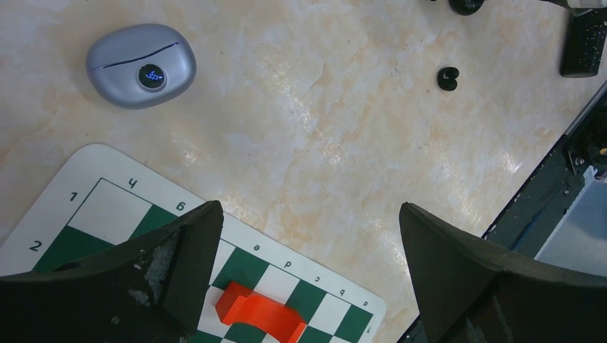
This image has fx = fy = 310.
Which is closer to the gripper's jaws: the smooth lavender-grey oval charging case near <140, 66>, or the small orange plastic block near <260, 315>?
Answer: From the fingertips, the nearer of the smooth lavender-grey oval charging case near <140, 66> and the small orange plastic block near <260, 315> is the smooth lavender-grey oval charging case.
